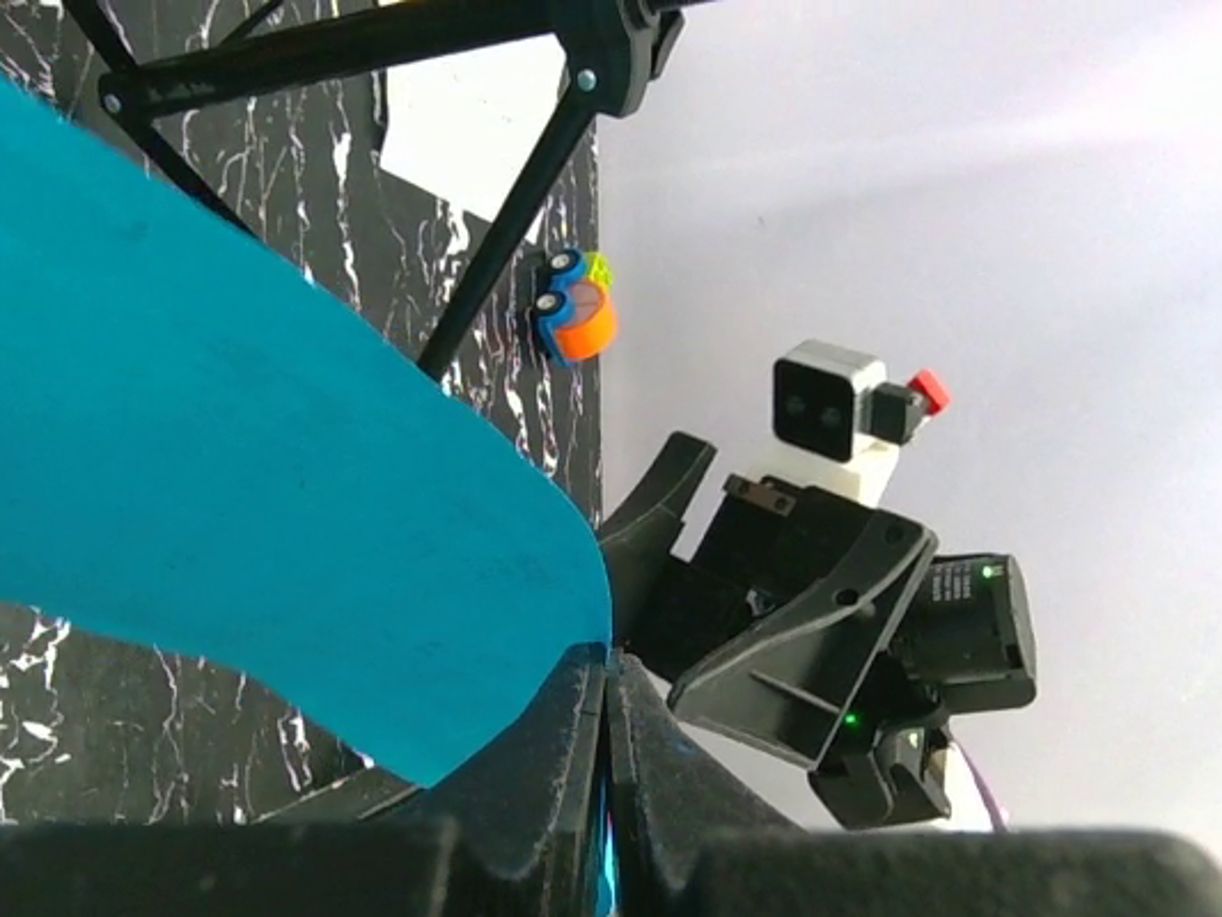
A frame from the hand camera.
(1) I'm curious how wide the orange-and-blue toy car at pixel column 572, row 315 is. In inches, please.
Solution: approximately 2.7 in
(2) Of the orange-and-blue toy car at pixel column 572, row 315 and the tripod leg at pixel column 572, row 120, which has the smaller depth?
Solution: the tripod leg
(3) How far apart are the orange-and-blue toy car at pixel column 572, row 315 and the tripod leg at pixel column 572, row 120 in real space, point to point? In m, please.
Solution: approximately 0.433 m
